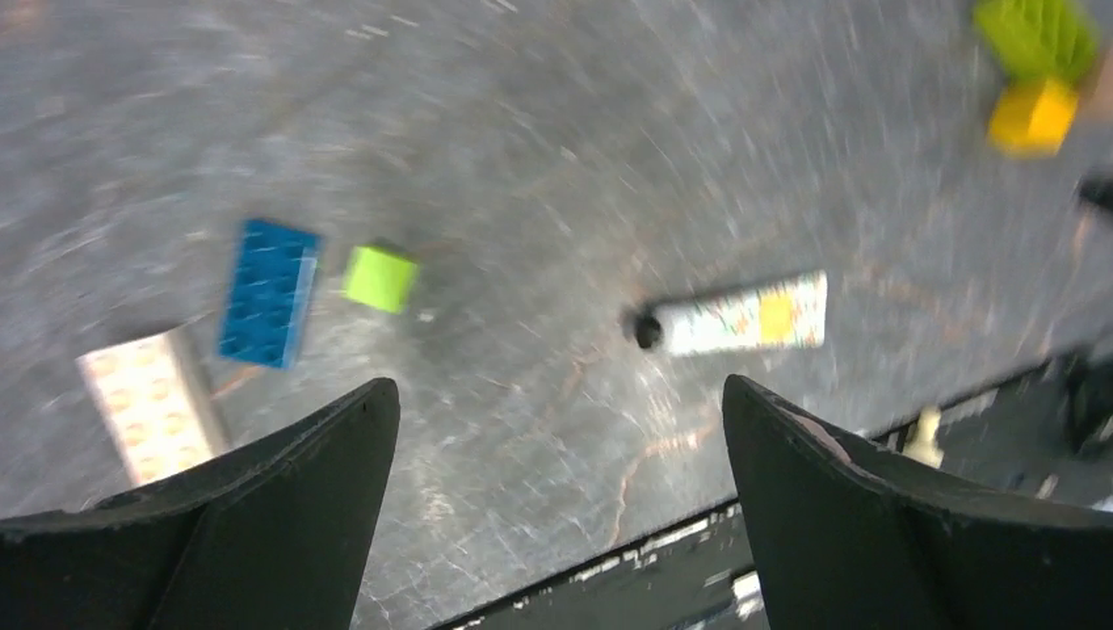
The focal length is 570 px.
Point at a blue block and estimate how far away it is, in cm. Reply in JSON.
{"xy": [280, 250], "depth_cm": 25.0}
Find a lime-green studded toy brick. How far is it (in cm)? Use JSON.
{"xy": [381, 272], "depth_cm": 24.6}
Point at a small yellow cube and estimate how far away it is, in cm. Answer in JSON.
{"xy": [1037, 105], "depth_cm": 30.2}
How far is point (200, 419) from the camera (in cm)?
24.9
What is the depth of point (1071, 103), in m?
0.305
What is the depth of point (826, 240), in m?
0.316
